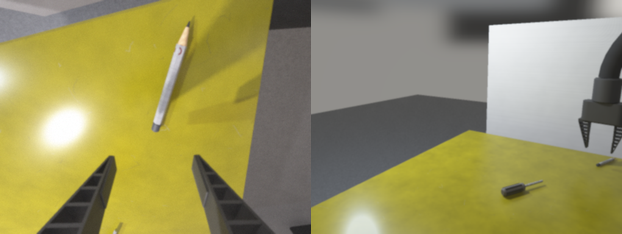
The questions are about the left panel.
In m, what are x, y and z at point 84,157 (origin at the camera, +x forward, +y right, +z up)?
(0.167, -0.085, -0.048)

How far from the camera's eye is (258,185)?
1423mm

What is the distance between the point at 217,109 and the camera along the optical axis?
142 millimetres

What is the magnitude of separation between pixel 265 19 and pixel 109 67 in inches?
4.98

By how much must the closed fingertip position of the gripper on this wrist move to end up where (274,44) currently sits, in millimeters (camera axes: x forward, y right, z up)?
(693, 677, 445)

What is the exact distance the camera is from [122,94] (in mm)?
131

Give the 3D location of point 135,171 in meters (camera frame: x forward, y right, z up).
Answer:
(0.181, -0.025, -0.069)

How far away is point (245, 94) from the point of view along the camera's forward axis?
0.443 feet

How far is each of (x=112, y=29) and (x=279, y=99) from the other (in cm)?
123.4

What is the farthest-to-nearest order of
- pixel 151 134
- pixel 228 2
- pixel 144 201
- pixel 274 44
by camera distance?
pixel 274 44
pixel 144 201
pixel 151 134
pixel 228 2

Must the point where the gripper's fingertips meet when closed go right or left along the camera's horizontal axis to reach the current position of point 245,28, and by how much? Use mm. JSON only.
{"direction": "right", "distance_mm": 70}

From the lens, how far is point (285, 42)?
799mm

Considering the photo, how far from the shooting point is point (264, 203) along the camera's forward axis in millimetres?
1588

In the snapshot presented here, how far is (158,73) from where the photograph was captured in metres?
0.12

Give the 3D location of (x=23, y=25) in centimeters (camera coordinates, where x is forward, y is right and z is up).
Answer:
(72.3, -67.6, 46.5)

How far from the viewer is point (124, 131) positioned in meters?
0.15

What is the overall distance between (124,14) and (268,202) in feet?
7.24

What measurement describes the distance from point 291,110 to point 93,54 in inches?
53.80

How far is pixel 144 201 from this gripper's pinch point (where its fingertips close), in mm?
144

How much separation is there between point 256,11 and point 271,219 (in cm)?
254.7

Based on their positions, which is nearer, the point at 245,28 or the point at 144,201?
the point at 245,28

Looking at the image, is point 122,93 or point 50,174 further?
point 50,174

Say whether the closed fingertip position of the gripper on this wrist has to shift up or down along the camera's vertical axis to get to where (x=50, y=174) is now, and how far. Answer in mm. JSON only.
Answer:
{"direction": "down", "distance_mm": 39}

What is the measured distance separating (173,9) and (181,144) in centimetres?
12.5

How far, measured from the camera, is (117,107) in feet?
0.45

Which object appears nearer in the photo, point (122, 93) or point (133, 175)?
point (122, 93)

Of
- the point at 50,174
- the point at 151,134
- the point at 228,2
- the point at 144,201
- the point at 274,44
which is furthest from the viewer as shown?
the point at 274,44
